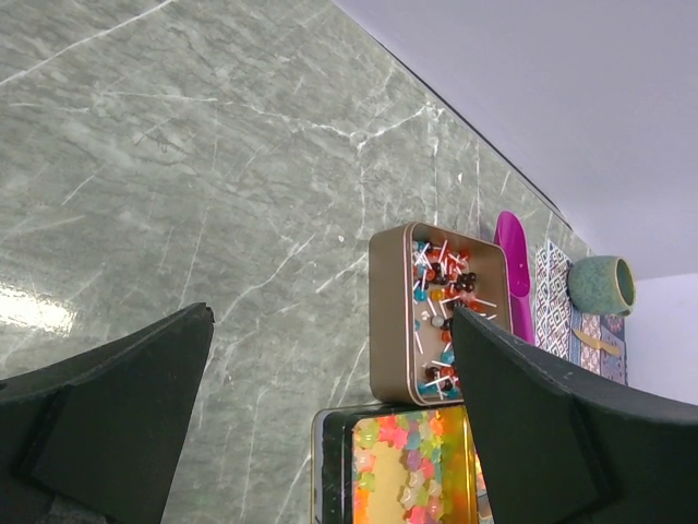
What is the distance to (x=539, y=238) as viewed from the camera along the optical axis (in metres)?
0.740

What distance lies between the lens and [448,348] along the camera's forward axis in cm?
52.2

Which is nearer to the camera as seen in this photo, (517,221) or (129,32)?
(129,32)

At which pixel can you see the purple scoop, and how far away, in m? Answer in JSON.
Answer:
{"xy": [510, 260], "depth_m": 0.580}

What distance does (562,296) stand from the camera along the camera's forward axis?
757 mm

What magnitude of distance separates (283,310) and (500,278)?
0.298 metres

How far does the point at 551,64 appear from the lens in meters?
0.534

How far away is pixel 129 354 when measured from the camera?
0.096 m

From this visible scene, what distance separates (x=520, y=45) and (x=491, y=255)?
26.0cm

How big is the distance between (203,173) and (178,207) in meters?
0.040

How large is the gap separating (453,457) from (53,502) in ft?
1.519

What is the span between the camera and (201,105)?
0.368 meters

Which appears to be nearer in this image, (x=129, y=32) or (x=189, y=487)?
(x=189, y=487)

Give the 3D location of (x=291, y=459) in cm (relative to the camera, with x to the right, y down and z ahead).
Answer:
(-4.8, 16.8, 36.7)

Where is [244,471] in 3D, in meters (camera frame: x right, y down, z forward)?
(-0.082, 0.165, 0.339)

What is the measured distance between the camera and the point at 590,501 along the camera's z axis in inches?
2.64

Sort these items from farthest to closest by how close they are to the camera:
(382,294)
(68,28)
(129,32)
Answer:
(382,294)
(129,32)
(68,28)

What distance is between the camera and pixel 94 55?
31.9 centimetres
